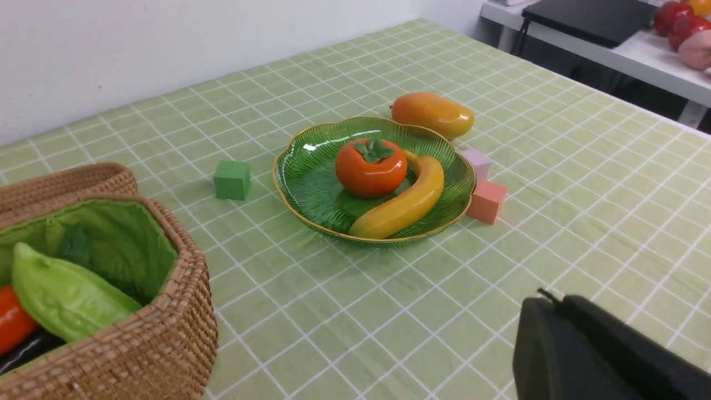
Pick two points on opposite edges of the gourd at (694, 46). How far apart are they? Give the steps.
True size: about 6.9 cm
Endpoints: (694, 34), (694, 68)
Apparent size = 68 - 34 = 34 px
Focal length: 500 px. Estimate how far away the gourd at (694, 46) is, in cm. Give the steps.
Distance from the camera = focal length * true size / apparent size = 500 * 6.9 / 34 = 101.5 cm
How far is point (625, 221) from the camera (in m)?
0.644
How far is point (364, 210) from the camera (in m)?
0.614
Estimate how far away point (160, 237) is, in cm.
39.9
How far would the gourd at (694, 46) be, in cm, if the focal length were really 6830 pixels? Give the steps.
Distance from the camera = focal length * true size / apparent size = 6830 * 6.9 / 34 = 1386.1 cm
